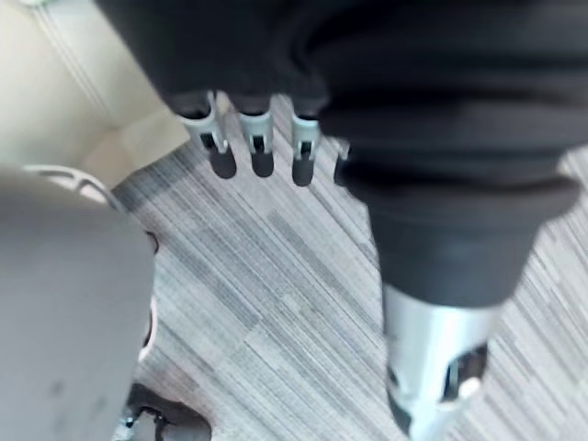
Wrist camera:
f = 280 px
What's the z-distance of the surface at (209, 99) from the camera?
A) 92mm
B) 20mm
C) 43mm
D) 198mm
A
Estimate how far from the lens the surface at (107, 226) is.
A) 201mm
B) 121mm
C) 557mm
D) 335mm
B
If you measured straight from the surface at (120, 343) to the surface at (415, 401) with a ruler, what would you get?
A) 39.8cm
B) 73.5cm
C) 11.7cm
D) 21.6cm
C
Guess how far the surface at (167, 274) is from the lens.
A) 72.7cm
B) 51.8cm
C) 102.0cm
B
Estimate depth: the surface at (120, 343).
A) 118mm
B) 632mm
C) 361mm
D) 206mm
A
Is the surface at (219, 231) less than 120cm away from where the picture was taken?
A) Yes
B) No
A
